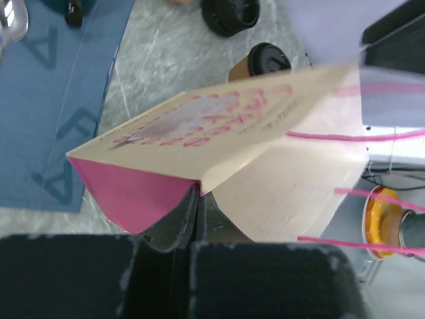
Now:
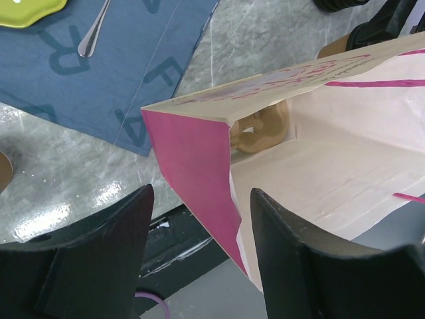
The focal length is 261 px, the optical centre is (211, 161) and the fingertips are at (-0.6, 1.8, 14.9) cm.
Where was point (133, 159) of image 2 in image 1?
[64, 220]
